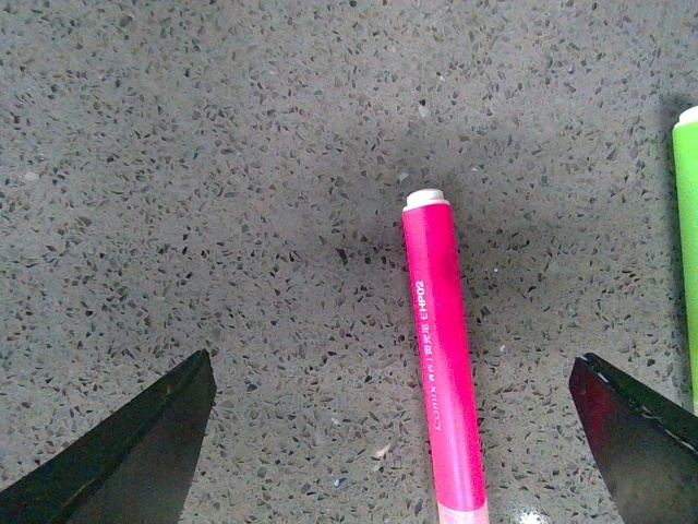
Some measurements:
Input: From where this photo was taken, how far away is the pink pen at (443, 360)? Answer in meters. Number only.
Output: 0.128
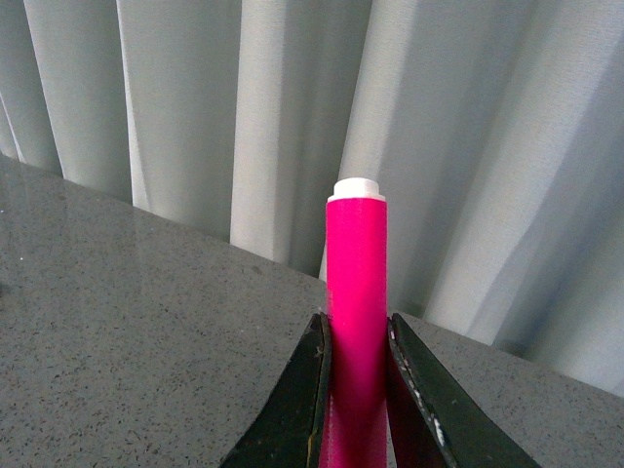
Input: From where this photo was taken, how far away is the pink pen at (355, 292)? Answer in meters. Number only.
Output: 0.089
